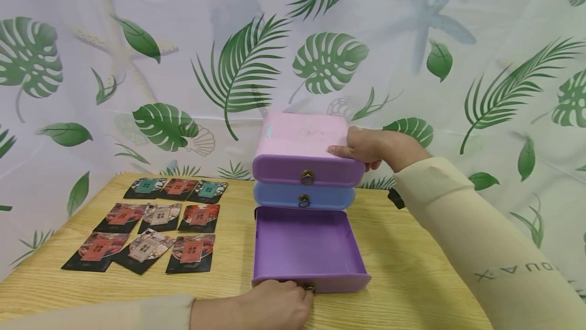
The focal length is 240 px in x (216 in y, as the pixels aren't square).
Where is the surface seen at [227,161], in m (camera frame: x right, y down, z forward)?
(-0.158, -0.009, 0.646)

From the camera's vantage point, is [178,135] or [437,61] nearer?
[437,61]

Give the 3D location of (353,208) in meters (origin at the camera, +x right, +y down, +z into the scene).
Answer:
(0.179, 0.127, 0.619)

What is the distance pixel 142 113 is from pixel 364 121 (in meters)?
0.517

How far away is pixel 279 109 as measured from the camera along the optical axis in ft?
1.820

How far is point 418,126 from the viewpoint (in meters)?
0.576

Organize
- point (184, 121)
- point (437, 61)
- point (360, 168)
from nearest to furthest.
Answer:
1. point (360, 168)
2. point (437, 61)
3. point (184, 121)

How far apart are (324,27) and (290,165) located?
29.6 centimetres

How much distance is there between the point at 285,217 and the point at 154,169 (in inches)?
15.94

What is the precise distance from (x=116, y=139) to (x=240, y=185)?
13.24 inches

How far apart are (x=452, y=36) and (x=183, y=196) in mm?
697

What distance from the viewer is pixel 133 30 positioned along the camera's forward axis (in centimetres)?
42.8

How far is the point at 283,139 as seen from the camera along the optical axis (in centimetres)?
45.8

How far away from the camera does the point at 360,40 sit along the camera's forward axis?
0.456 m

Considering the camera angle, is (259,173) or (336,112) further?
(336,112)

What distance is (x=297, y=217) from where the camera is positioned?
54.1 cm

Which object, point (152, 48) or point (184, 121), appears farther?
point (184, 121)

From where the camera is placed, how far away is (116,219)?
0.531 m

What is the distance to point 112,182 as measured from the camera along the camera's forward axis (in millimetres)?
640

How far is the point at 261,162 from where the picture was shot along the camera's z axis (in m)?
0.420

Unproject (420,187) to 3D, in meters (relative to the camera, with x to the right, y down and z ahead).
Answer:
(0.160, 0.030, 0.280)

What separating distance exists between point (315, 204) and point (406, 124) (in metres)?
0.318

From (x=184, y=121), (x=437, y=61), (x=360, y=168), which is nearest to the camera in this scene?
(x=360, y=168)
